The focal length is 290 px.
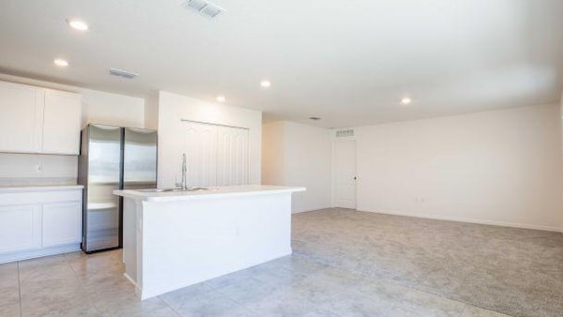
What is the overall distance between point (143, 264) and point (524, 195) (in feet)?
22.3

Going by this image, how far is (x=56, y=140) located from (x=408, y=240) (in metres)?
5.57

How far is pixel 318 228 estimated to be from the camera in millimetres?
5662

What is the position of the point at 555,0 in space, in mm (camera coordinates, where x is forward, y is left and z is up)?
(2185, -2076, 1198)

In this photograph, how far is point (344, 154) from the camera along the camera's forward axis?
860 cm

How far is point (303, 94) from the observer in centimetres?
485

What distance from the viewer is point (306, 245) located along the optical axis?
4432 mm

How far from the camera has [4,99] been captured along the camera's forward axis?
12.3 ft

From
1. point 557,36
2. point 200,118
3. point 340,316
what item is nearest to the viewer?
point 340,316

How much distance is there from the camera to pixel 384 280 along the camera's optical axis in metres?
3.05

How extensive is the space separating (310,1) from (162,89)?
3249 mm

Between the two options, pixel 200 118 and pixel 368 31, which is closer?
pixel 368 31

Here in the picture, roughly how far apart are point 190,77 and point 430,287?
3.85m

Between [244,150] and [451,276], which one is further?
[244,150]

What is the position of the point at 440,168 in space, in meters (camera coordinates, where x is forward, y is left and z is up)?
(6.77, -3.76, -0.23)

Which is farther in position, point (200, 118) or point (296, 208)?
point (296, 208)

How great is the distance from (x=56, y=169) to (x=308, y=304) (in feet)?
14.1

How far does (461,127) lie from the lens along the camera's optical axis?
21.2 feet

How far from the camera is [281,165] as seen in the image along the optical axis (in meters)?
7.44

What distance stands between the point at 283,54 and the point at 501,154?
5392 mm

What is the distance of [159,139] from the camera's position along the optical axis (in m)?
4.75

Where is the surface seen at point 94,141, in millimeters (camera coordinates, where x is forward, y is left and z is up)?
(4117, 2644, 244)

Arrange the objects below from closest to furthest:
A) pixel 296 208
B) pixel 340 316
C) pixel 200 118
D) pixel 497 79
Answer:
pixel 340 316
pixel 497 79
pixel 200 118
pixel 296 208
